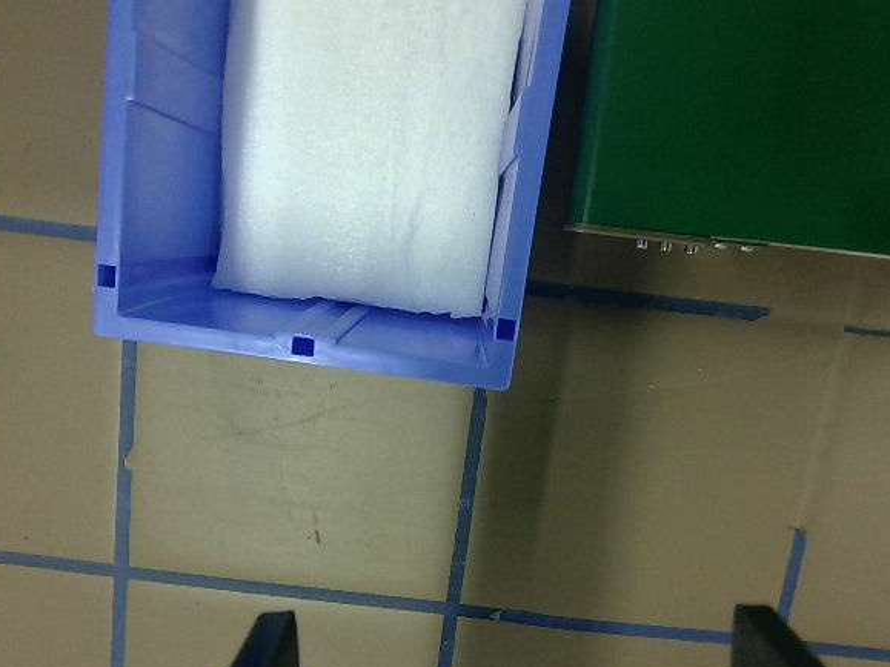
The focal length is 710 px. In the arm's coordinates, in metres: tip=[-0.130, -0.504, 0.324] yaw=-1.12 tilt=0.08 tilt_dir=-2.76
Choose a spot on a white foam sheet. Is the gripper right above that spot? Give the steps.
White foam sheet: pixel (366, 106)
Going straight down, the gripper lands at: (475, 366)
Error right in the picture ≈ -0.064 m
Error up in the picture ≈ 0.162 m
Picture right, in the arm's axes = (cos(yaw), sin(yaw)) = (cos(-1.12), sin(-1.12)) = (0.436, -0.900)
Picture up, in the arm's axes = (-sin(yaw), cos(yaw)) = (0.900, 0.436)
Move = error right * picture right + error up * picture up = -0.064 * (0.436, -0.900) + 0.162 * (0.900, 0.436) = (0.118, 0.128) m
Goal = tip + move = (-0.130, -0.504) + (0.118, 0.128) = (-0.012, -0.376) m
Length of the move = sqrt(0.118^2 + 0.128^2) = 0.174 m
Lined up (within 0.02 m)? 0.174 >= 0.02, so no
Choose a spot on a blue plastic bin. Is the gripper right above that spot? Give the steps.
Blue plastic bin: pixel (162, 146)
Going straight down, the gripper lands at: (475, 366)
Error right in the picture ≈ -0.158 m
Error up in the picture ≈ 0.132 m
Picture right, in the arm's axes = (cos(yaw), sin(yaw)) = (cos(-1.12), sin(-1.12)) = (0.436, -0.900)
Picture up, in the arm's axes = (-sin(yaw), cos(yaw)) = (0.900, 0.436)
Move = error right * picture right + error up * picture up = -0.158 * (0.436, -0.900) + 0.132 * (0.900, 0.436) = (0.050, 0.200) m
Goal = tip + move = (-0.130, -0.504) + (0.050, 0.200) = (-0.080, -0.304) m
Length of the move = sqrt(0.050^2 + 0.200^2) = 0.206 m
Lined up (within 0.02 m)? 0.206 >= 0.02, so no
